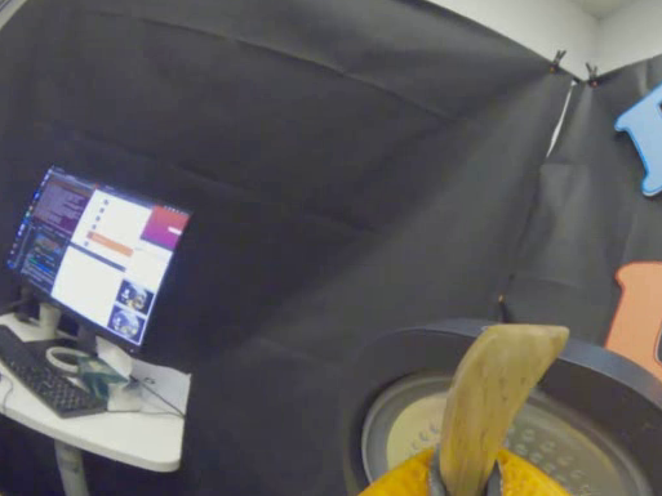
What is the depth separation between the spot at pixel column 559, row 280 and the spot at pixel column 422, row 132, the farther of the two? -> 174 millimetres
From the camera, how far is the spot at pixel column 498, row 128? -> 1069 millimetres
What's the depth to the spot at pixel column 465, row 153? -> 1029 millimetres
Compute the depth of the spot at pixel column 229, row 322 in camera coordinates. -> 1007 millimetres
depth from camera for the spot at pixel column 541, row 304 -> 886 millimetres
